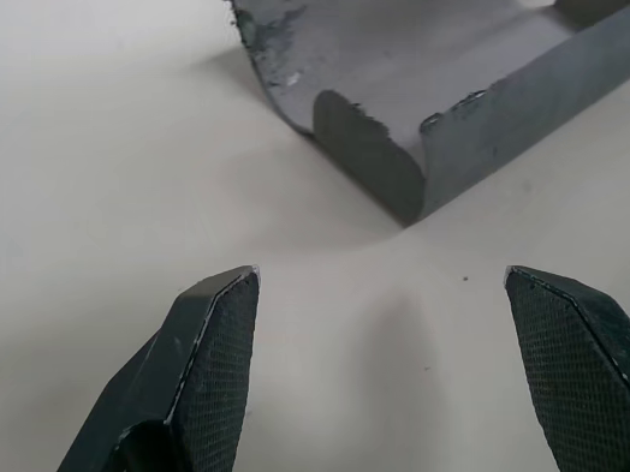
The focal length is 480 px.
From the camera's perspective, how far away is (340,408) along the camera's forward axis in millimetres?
116

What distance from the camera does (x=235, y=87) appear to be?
0.20m

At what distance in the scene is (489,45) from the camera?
211 mm

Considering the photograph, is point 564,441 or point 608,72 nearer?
point 564,441

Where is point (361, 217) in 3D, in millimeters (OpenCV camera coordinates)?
(15, -6, 156)

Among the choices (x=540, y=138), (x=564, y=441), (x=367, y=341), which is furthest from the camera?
(x=540, y=138)

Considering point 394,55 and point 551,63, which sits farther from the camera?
point 394,55

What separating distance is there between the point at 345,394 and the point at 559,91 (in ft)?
0.41

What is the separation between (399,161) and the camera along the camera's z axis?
0.14 meters

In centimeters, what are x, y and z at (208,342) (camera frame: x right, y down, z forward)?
(-1.6, 1.6, 7.2)

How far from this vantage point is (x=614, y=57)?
0.17 m

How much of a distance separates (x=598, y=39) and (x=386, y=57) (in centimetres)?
8.1

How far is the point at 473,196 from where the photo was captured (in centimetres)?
16.0

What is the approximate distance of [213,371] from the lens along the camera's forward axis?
0.236 feet

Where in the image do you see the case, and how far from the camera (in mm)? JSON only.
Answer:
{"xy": [458, 69], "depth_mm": 201}

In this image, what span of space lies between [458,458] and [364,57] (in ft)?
0.53

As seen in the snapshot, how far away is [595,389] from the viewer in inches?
2.59
